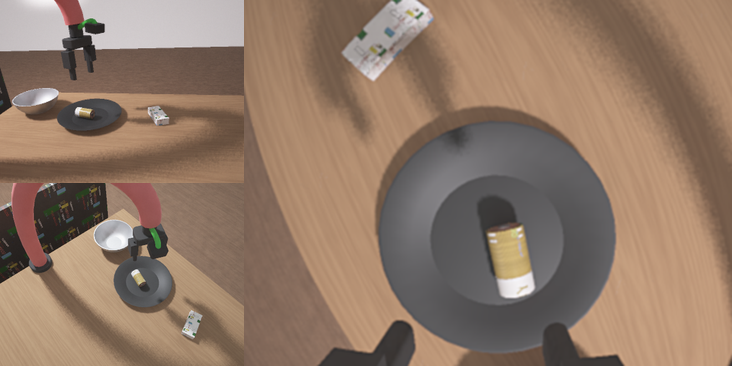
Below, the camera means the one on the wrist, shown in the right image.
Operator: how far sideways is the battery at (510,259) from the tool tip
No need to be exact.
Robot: Right by 2 cm.
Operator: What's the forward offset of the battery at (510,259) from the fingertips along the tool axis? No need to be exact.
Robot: 11 cm.
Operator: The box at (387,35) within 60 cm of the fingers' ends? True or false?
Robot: True.
